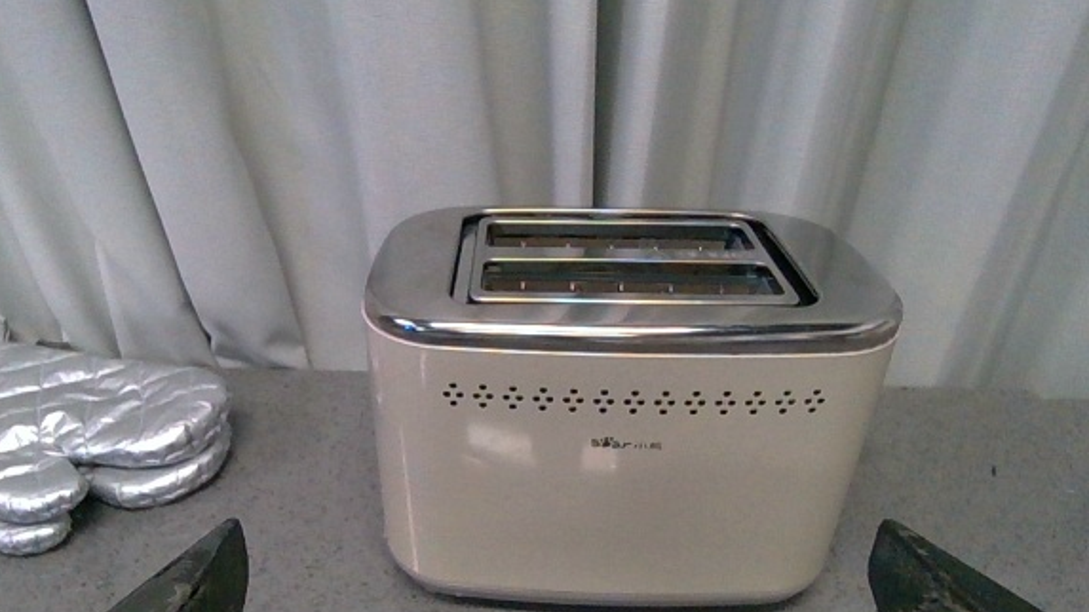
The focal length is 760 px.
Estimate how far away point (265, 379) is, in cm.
61.8
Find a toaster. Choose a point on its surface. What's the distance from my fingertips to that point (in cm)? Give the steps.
Where the fingertips would meet: at (541, 540), depth ≈ 10.0 cm
Toaster: at (626, 398), depth ≈ 33.7 cm
Forward = object depth - fingertip depth = 33.7 - 10.0 = 23.7 cm
Right of the fingertips ≈ 5.6 cm
Down from the fingertips ≈ -1.0 cm
Straight-line distance = sqrt(forward^2 + right^2 + down^2) = sqrt(23.7^2 + 5.6^2 + (-1.0)^2) = 24.4 cm
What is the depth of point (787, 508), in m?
0.37
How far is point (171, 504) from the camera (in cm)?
49.4
